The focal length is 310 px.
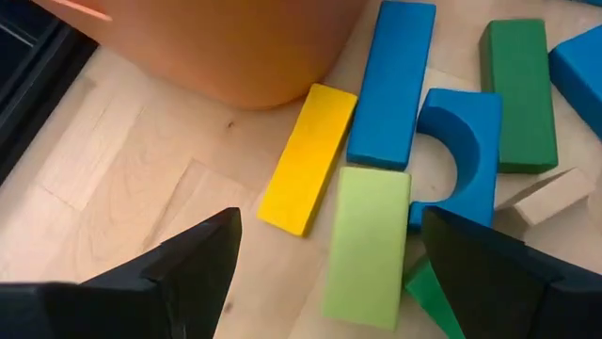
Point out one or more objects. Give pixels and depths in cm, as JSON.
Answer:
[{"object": "blocks", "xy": [306, 157], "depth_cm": 15.0}]

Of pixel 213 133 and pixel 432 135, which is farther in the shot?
pixel 213 133

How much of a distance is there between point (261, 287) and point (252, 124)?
8.8cm

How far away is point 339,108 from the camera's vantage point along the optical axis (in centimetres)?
15.3

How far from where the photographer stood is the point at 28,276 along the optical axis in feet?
0.570

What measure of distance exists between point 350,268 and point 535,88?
119 millimetres

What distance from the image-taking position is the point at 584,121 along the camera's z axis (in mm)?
144

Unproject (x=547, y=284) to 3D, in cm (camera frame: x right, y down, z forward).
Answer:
(4.7, 2.2, 5.8)

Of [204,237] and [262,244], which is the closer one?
[204,237]

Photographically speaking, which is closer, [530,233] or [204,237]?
[204,237]

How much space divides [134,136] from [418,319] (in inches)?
7.35

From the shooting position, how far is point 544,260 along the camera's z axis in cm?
6.6

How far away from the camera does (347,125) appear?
6.05 inches

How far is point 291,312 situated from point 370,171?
0.252ft

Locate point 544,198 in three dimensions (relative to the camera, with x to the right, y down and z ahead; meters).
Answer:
(0.097, 0.010, 0.121)

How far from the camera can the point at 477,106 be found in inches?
4.99

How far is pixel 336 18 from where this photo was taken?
0.141 meters

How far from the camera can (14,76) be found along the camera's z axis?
196 millimetres
